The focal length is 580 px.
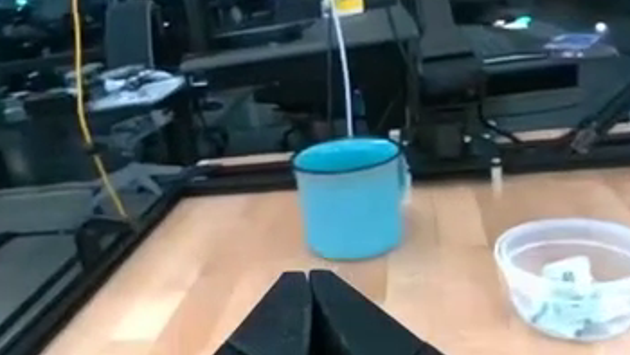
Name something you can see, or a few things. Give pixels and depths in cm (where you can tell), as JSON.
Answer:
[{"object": "wider clear plastic cup", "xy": [578, 278]}, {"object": "teal mug", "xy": [353, 197], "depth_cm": 54.3}]

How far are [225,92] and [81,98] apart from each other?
3.503ft

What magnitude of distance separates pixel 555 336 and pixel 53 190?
3685mm

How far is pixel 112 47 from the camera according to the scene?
122.94 inches

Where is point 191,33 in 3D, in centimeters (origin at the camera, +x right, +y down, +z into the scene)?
(-24.4, -28.2, 113.6)

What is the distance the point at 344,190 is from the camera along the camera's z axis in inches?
21.21

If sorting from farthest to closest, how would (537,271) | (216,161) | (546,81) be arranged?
(546,81)
(216,161)
(537,271)

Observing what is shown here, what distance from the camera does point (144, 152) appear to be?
131.45 inches

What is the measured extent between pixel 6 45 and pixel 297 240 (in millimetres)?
3652

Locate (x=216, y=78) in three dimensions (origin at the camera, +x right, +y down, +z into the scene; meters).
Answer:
(-0.195, -0.194, 1.139)

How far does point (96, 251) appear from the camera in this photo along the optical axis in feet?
2.141

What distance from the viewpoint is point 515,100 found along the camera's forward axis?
107.8cm

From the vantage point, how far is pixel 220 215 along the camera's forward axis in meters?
0.732

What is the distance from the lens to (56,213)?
324.1 centimetres

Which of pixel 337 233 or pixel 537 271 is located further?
pixel 337 233

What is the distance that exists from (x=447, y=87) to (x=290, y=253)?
0.280m

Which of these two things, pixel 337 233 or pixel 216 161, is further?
pixel 216 161

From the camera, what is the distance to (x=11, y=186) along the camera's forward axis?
3653 millimetres
